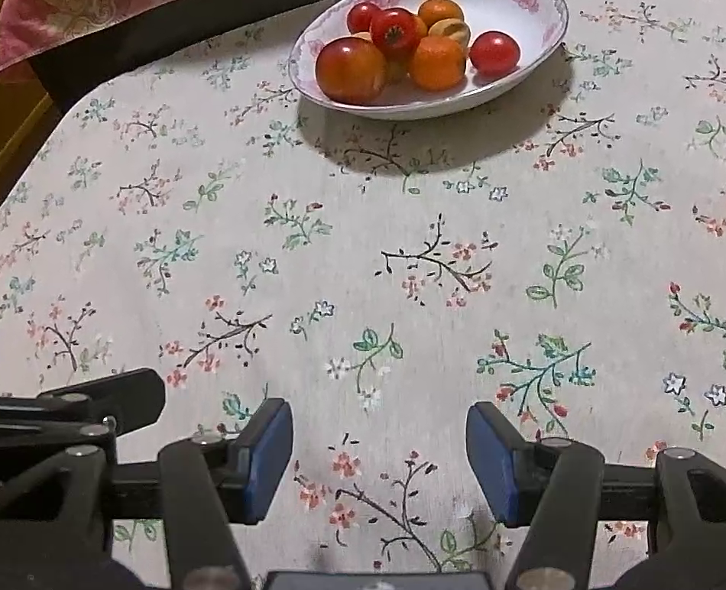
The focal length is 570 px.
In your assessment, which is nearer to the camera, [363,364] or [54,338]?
[363,364]

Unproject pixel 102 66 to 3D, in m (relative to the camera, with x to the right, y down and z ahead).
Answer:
(-0.266, -0.229, 0.500)

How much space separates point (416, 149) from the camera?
12.32 inches

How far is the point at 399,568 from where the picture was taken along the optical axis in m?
0.19

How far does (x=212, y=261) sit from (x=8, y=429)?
0.20m

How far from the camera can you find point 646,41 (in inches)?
12.43

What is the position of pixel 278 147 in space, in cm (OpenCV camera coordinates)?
(-5.4, -9.4, 35.1)

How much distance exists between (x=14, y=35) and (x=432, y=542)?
1.893ft

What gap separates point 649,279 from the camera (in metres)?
0.22

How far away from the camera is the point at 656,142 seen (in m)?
0.26

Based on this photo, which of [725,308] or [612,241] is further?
[612,241]

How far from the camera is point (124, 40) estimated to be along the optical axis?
0.48 meters

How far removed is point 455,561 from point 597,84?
27.3 centimetres

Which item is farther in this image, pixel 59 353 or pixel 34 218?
pixel 34 218

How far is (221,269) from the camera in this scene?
30.0 centimetres

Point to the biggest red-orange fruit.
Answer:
[351,69]

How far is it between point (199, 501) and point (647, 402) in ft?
0.59

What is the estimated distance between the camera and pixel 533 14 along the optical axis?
1.091 ft
